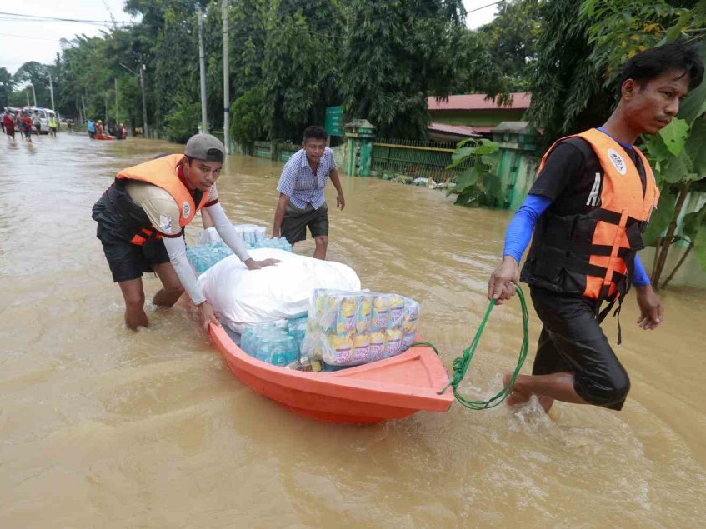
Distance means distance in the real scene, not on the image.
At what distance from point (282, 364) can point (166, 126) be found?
33.0 m

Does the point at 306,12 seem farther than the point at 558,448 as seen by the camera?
Yes

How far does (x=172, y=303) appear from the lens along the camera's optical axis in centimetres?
387

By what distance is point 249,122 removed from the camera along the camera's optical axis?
20751 millimetres

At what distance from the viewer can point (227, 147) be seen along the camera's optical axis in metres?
22.4

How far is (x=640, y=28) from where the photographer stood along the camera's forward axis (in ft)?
15.0

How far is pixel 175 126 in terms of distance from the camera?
2675cm

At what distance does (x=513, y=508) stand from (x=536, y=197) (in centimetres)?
135

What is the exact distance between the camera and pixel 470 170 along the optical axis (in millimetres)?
9858

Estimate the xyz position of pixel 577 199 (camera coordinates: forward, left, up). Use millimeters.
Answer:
(1939, -943, 274)

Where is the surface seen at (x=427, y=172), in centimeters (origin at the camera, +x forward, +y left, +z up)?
(1315, -212, 262)

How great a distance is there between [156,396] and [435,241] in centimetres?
496

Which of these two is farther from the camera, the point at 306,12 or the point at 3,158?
the point at 306,12

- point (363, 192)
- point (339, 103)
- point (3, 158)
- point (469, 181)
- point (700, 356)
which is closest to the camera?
point (700, 356)

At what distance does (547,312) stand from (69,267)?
4.78 metres

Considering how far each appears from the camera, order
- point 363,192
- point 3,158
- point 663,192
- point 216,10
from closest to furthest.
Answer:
1. point 663,192
2. point 363,192
3. point 3,158
4. point 216,10

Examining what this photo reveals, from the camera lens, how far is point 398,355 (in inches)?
94.5

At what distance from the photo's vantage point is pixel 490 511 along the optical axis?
199cm

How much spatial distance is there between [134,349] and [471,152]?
8287 millimetres

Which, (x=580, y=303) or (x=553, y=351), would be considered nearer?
(x=580, y=303)

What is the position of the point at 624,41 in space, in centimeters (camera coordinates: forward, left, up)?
(446, -263, 216)

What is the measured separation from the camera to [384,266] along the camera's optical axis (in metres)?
5.52

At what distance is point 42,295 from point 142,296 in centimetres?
141
